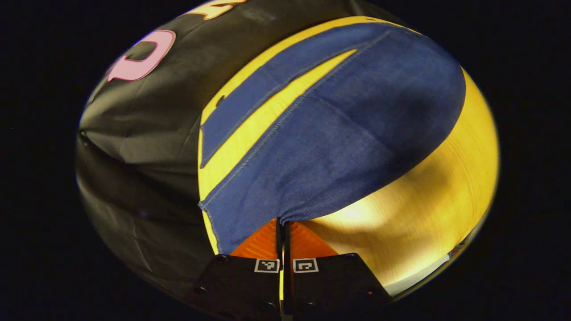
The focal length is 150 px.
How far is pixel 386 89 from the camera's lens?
12.2cm

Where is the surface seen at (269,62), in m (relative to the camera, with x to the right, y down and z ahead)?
(-0.043, -0.322, 0.303)

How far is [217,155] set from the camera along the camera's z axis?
0.313 meters

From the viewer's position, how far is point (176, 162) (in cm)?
60.0

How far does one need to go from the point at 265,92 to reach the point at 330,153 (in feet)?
0.715

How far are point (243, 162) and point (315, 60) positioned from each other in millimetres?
272

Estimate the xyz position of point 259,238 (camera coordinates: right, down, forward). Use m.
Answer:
(-0.020, 0.069, 0.098)

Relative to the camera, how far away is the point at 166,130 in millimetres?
463

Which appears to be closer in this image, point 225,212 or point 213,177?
point 225,212

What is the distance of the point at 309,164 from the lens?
161mm

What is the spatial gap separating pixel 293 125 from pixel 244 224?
17.9 centimetres

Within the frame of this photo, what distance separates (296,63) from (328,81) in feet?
0.423

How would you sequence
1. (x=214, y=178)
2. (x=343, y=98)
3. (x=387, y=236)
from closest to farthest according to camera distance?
(x=387, y=236), (x=343, y=98), (x=214, y=178)

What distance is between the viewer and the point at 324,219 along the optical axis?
0.139 m

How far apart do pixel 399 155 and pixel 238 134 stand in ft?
0.912

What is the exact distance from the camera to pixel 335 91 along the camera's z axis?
0.166 meters

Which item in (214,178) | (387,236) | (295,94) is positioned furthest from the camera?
(214,178)

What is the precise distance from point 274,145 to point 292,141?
0.101 feet

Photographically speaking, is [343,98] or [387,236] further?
[343,98]

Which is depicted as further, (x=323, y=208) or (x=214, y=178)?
(x=214, y=178)

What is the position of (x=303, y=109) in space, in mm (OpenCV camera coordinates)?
(26, -87, 190)

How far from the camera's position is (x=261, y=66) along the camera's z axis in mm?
318

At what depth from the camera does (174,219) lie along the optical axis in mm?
372
